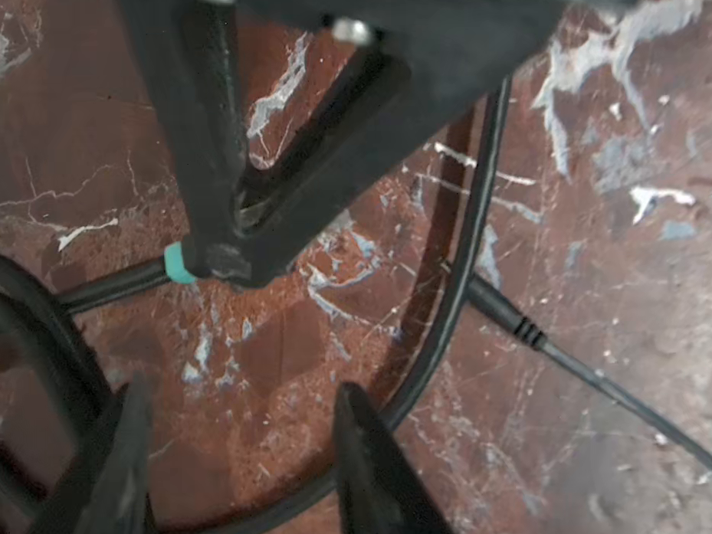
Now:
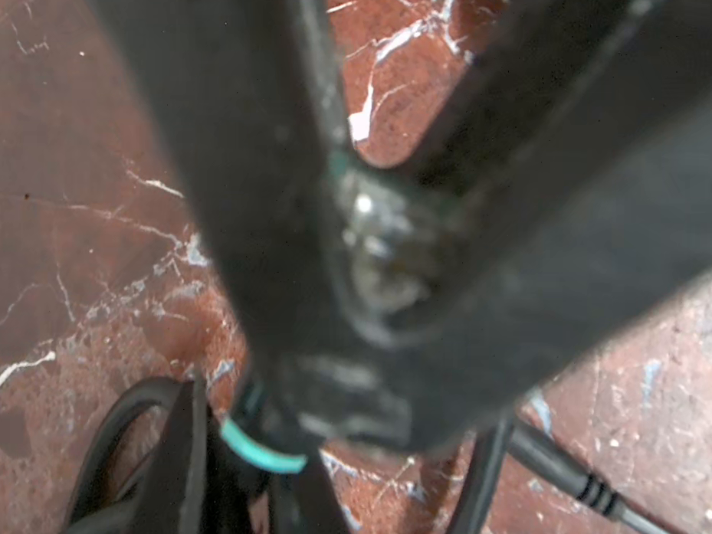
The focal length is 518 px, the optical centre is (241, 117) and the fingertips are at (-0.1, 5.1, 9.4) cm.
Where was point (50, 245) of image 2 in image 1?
[124, 136]
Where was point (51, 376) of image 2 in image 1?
[112, 237]
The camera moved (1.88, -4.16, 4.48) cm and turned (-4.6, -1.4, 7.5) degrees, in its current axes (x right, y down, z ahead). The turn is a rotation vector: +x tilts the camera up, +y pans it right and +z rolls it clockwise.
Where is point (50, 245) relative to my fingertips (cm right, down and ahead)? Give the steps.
Match in image 1: (124, 136)
Lens distortion: small
With the camera's turn undone = (124, 136) rotated by (4.6, 1.4, -7.5) degrees = (138, 109)
Parallax in y = 109 - 245 = -136 px
Pixels from centre = 109 - 117 = -8 px
Depth = (focal length × move down - pixels from centre × move ahead) / parallax = (518 × (-4.16) - (-8) × 4.48) / (-136) = (-2154.88 - (-35.84)) / (-136) = -2119.04 / (-136) = 15.6 cm
Right of the camera ≈ -5.7 cm
Down from the camera ≈ 3.6 cm
Offset = (right, down, depth) - fingertips = (-5.7, 3.6, 15.6) - (-0.1, 5.1, 9.4) = (-5.6, -1.5, 6.2) cm
Between the fingers? no
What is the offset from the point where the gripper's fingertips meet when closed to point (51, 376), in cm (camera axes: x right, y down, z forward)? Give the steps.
Match in image 1: (112, 237)
Lens distortion: small
With the camera's turn undone = (112, 237) rotated by (4.6, 1.4, -7.5) degrees = (141, 208)
Parallax in y = 208 - 376 = -168 px
Pixels from centre = 208 - 117 = 91 px
Depth = (focal length × move down - pixels from centre × move ahead) / parallax = (518 × (-4.16) - 91 × 4.48) / (-168) = (-2154.88 - 407.68) / (-168) = -2562.56 / (-168) = 15.3 cm
Right of the camera ≈ -5.6 cm
Down from the camera ≈ 7.1 cm
Offset = (right, down, depth) - fingertips = (-5.6, 7.1, 15.3) - (-0.1, 5.1, 9.4) = (-5.5, 2.0, 5.9) cm
Between the fingers? no
